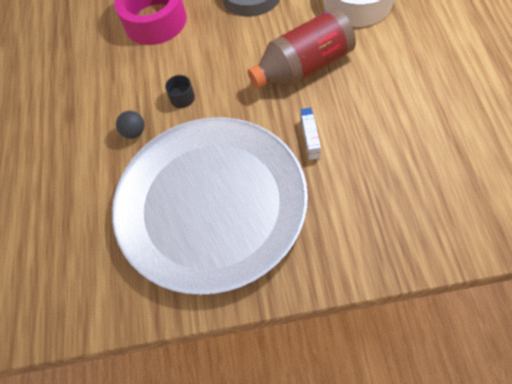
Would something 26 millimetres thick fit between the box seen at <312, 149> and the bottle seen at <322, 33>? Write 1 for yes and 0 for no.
1

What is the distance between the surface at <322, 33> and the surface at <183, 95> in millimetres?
211

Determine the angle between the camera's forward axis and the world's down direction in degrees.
28

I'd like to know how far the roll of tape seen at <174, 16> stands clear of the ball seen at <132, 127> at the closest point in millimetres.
147

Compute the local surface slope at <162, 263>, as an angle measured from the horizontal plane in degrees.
20

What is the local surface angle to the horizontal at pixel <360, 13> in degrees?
82

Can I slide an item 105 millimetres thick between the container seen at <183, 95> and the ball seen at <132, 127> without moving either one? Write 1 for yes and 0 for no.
0

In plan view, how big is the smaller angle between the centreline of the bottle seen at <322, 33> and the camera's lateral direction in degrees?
32

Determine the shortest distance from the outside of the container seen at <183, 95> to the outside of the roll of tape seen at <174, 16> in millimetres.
100

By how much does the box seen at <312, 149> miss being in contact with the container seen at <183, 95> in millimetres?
161

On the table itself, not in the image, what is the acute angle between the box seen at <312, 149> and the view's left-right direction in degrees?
83

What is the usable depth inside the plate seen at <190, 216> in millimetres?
17

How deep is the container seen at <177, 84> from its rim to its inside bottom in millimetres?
23

